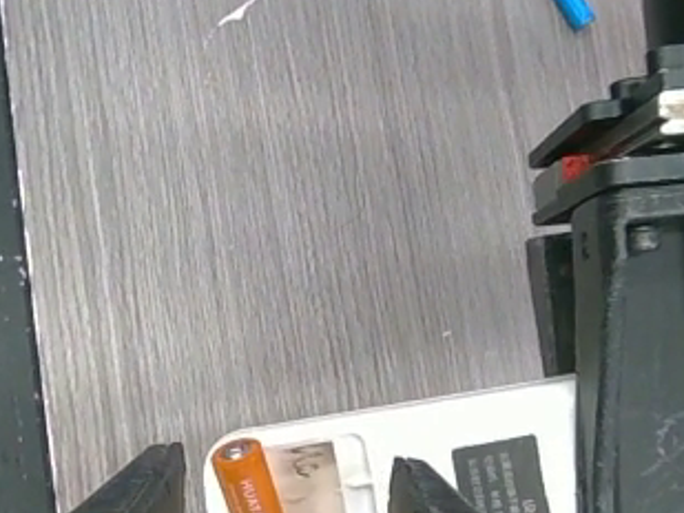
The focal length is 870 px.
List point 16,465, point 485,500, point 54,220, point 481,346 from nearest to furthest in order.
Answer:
1. point 485,500
2. point 16,465
3. point 54,220
4. point 481,346

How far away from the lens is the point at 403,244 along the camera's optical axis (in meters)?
0.391

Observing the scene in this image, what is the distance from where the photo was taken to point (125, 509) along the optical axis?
106mm

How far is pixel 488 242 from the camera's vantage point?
404mm

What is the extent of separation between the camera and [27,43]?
36.0 cm

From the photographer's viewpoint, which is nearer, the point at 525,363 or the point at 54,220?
the point at 54,220

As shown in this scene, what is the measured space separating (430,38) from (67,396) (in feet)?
0.759

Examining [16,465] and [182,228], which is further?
[182,228]

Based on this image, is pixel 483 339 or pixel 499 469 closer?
pixel 499 469

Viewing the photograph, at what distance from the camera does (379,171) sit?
39.5 centimetres

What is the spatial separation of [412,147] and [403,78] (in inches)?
1.28

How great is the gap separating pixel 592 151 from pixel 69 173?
240mm

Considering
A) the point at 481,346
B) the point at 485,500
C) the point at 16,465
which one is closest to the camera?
the point at 485,500

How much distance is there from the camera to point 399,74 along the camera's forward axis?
0.410m

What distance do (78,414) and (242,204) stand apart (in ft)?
0.364

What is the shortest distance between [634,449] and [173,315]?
0.229 metres

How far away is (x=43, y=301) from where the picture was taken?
0.337 metres

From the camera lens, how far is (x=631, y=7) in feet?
1.507

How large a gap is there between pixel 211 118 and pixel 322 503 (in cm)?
23.8

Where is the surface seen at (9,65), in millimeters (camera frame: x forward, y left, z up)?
(356, 135, 77)

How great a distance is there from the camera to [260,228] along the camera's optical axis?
1.220 ft

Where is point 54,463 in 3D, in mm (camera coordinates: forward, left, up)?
(324, 111, -80)

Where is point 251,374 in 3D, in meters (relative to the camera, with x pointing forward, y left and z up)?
(0.355, 0.038, -0.049)
